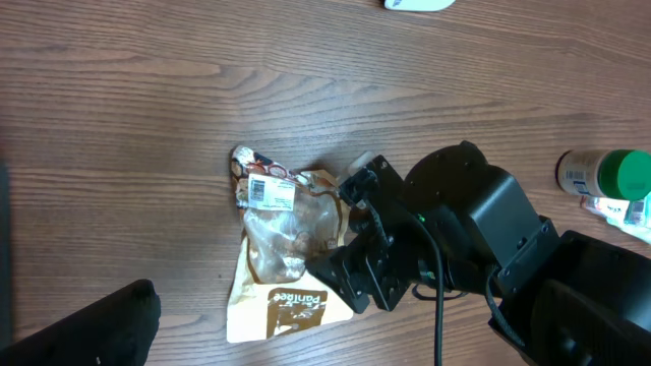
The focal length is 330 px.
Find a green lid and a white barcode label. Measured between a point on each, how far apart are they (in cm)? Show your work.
Green lid: pixel (625, 171), depth: about 41.2 cm
White barcode label: pixel (272, 191), depth: about 36.2 cm
Offset in the image plane: about 43.7 cm
Depth offset = 41.2 - 36.2 = 5.0 cm
Total distance = sqrt(offset in the image plane^2 + depth offset^2) = sqrt(43.7^2 + 5.0^2) = 44.0 cm
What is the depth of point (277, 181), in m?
0.361
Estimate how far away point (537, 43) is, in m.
0.463
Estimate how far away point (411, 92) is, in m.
0.422
